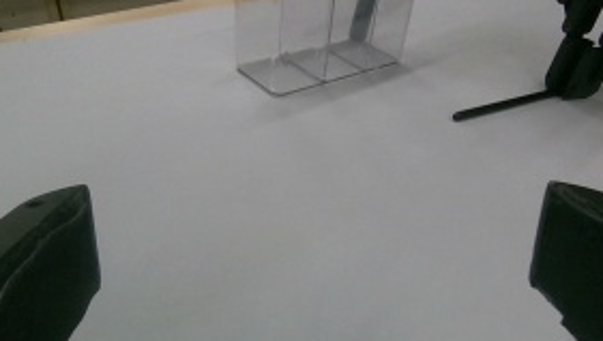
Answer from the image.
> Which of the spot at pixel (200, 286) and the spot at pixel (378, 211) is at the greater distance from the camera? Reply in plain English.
Of the spot at pixel (200, 286) and the spot at pixel (378, 211), the more distant from the viewpoint is the spot at pixel (378, 211).
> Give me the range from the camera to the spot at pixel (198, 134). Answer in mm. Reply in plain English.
The spot at pixel (198, 134) is at a depth of 282 mm.
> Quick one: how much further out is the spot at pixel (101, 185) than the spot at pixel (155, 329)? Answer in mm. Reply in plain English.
Seen from the camera, the spot at pixel (101, 185) lies further off than the spot at pixel (155, 329) by about 63 mm.
